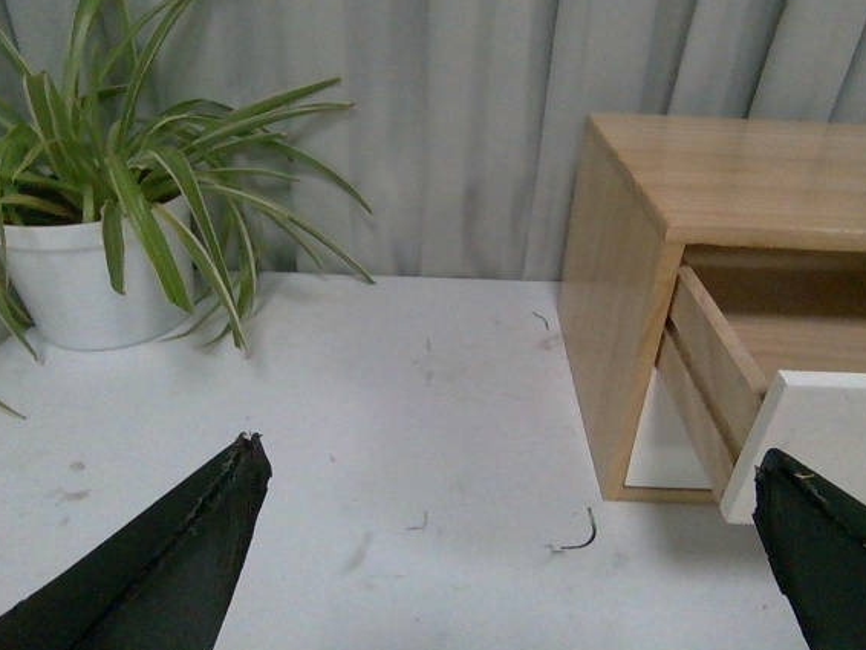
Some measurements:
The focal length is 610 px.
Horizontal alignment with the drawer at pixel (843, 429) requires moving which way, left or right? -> right
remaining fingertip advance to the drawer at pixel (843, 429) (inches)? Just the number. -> 4.0
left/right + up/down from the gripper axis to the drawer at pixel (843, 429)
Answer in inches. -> right: 5.6; down: 3.3
